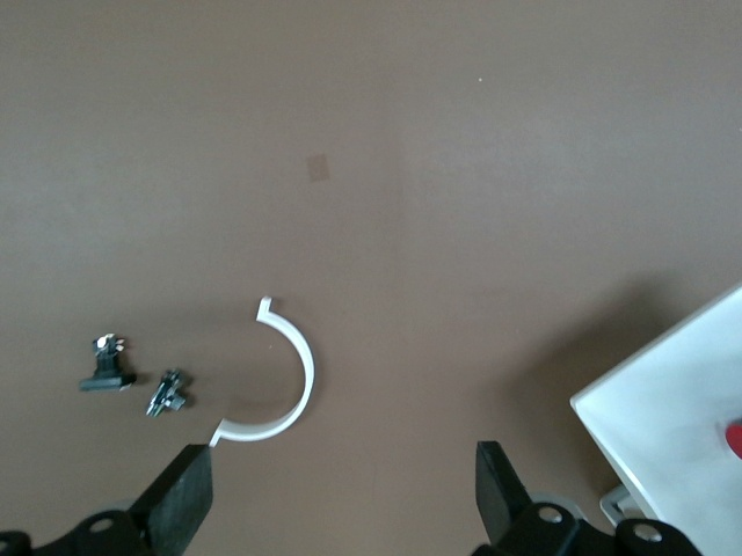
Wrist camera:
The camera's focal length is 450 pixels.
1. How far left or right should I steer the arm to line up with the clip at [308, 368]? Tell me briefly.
2.8 inches to the left, approximately.
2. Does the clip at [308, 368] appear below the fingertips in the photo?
No.
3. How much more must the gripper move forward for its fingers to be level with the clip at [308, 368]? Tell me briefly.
I'd say 14.8 inches.
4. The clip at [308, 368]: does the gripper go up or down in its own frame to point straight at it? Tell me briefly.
Shift down.
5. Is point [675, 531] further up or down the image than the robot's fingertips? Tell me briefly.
In the image, point [675, 531] appears further down.
